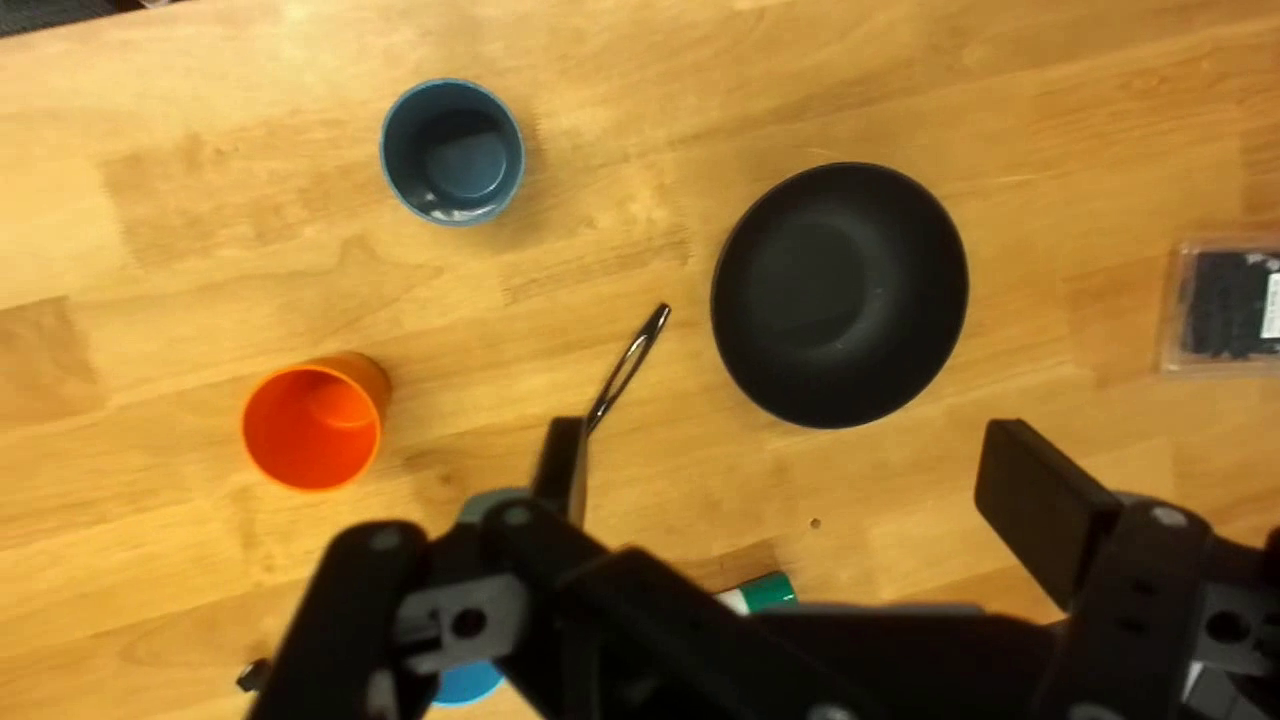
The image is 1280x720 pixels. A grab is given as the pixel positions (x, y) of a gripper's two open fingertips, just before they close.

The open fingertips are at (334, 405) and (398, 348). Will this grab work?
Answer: Yes

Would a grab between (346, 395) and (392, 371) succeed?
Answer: Yes

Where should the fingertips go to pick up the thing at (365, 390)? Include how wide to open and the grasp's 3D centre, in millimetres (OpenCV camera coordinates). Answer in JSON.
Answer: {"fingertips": [[349, 393], [383, 361]], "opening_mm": 30, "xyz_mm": [-170, 8, 451]}

